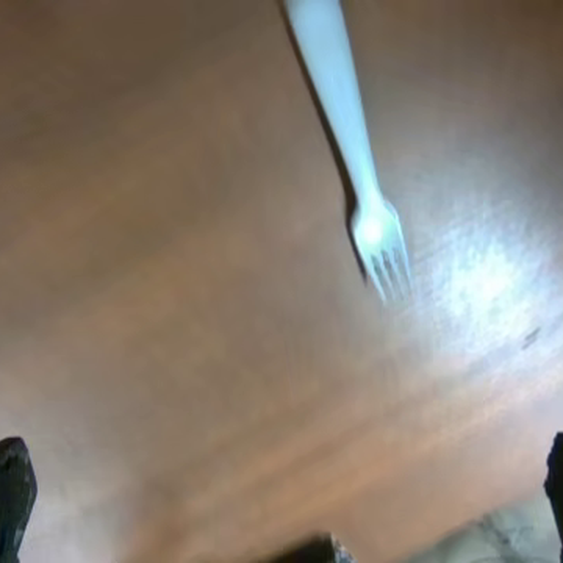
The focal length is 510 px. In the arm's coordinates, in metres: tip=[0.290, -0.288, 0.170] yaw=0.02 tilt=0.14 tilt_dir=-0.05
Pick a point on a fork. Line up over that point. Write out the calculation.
Fork: pixel (374, 225)
Going straight down, the gripper lands at: (232, 200)
Error right in the image ~ 0.072 m
Error up in the image ~ -0.013 m
Image right, in the arm's axes = (cos(yaw), sin(yaw)) = (cos(0.02), sin(0.02)) = (1.000, 0.020)
Image up, in the arm's axes = (-sin(yaw), cos(yaw)) = (-0.020, 1.000)
Move = error right * image right + error up * image up = 0.072 * (1.000, 0.020) + (-0.013) * (-0.020, 1.000) = (0.072, -0.012) m
New position = tip + move = (0.290, -0.288) + (0.072, -0.012) = (0.362, -0.300) m
Length of the move = sqrt(0.072**2 + (-0.012)**2) = 0.073 m
Lined up to begin with (within 0.02 m)? 0.073 >= 0.02, so no
